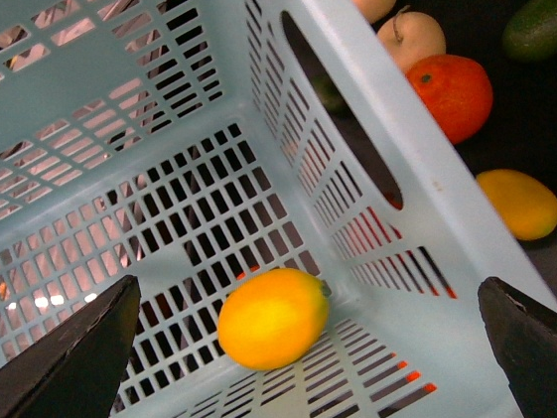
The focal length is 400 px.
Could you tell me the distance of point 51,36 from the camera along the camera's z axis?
0.695ft

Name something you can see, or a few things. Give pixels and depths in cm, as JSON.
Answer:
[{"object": "pale blue basket", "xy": [156, 89], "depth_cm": 29.2}, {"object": "lemon", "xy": [272, 318], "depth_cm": 26.9}]

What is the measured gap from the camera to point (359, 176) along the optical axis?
0.207m

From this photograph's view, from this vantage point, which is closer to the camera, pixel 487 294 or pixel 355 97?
pixel 487 294

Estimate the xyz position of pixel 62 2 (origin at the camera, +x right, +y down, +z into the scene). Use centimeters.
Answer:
(-11.2, -10.7, 20.0)

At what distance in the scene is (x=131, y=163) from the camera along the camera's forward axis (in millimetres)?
347

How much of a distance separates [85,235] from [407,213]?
28.2 centimetres

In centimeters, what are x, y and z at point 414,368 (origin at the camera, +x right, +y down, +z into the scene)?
(6.9, 8.1, 20.2)

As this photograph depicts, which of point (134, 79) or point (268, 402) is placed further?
point (134, 79)

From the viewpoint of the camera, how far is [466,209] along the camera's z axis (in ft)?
0.456

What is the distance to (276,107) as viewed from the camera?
0.269m

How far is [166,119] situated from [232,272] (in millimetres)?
140

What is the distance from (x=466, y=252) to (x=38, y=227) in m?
0.345

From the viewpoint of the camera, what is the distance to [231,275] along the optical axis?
0.322 m

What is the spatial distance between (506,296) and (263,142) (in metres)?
0.273

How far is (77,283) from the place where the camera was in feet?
1.101

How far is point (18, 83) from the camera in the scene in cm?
22.9

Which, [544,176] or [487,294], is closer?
[487,294]
